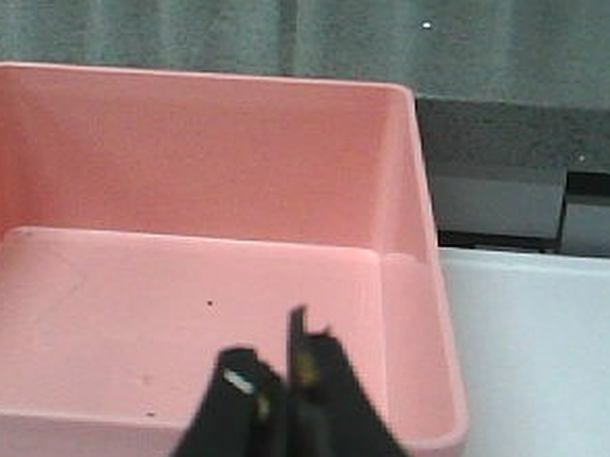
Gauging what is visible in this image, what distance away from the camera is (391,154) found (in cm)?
56.3

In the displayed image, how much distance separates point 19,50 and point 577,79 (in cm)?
34.0

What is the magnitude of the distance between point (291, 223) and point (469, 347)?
13.1 cm

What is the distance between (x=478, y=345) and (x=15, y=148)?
0.906 feet

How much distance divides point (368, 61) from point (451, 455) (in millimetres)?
388

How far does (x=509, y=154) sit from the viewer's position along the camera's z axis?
58.9 cm

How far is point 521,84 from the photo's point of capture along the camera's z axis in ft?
2.00

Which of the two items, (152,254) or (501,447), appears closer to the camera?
(501,447)

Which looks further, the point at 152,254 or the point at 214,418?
the point at 152,254

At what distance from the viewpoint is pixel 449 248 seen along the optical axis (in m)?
0.63

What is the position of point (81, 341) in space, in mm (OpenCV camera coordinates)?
(-107, 54, 494)

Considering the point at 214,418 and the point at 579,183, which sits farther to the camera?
the point at 579,183

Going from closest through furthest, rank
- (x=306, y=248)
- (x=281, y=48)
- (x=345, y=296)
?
(x=345, y=296) → (x=306, y=248) → (x=281, y=48)

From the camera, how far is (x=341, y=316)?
20.95 inches

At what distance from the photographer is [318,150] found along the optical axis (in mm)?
572

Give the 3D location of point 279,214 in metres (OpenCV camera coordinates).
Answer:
(-0.015, -0.008, 0.591)

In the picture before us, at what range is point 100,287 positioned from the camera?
1.774 ft

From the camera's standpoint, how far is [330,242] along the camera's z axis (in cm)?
59.7

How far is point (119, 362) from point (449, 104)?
235 mm

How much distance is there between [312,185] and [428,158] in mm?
71

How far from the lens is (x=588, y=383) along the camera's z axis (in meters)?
0.50

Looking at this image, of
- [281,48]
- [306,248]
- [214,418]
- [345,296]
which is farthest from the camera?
[281,48]

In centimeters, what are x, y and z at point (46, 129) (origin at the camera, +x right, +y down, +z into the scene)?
(-14.6, -5.6, 57.1)
